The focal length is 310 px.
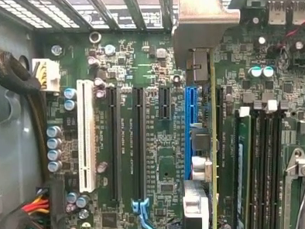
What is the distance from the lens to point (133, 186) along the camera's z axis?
24.6cm

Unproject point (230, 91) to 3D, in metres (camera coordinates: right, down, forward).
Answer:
(0.062, -0.018, 0.241)

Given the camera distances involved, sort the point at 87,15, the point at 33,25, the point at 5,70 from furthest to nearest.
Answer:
1. the point at 33,25
2. the point at 87,15
3. the point at 5,70

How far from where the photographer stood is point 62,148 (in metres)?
0.252

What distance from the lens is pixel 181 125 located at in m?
0.245

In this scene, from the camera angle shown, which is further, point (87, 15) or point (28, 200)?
point (28, 200)

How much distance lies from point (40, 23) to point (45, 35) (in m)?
0.023

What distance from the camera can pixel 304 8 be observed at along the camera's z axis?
0.724 ft

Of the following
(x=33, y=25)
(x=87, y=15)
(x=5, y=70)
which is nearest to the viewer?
(x=5, y=70)

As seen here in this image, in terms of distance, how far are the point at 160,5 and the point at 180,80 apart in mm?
68

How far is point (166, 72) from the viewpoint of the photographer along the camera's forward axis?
0.246m

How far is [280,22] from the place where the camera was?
22.2 cm

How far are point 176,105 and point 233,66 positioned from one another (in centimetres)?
5.5

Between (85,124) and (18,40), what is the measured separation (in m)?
0.075

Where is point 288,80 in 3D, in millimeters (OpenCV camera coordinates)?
(109, -27, 237)

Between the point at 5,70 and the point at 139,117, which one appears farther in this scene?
the point at 139,117

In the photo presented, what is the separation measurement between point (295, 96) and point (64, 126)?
18.7cm

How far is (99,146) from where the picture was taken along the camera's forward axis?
249 millimetres

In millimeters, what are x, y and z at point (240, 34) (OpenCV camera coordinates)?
(69, -63, 239)

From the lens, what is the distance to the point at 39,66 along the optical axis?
0.226 meters

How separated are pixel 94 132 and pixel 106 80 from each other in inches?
1.66

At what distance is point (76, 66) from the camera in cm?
25.1

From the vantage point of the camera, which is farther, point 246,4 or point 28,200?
point 28,200
